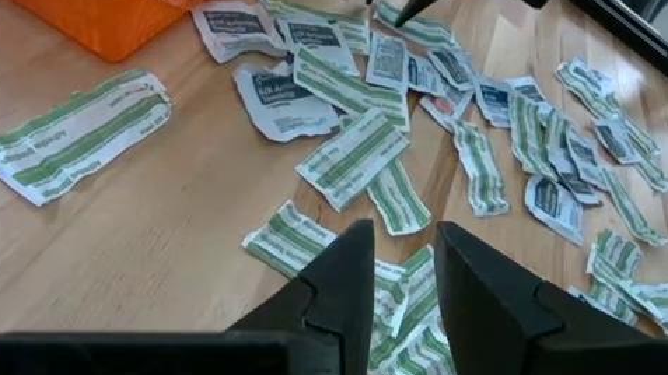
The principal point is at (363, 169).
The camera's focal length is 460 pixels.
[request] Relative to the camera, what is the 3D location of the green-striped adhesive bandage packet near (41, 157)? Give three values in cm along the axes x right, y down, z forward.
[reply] (-13.7, -0.5, 19.2)
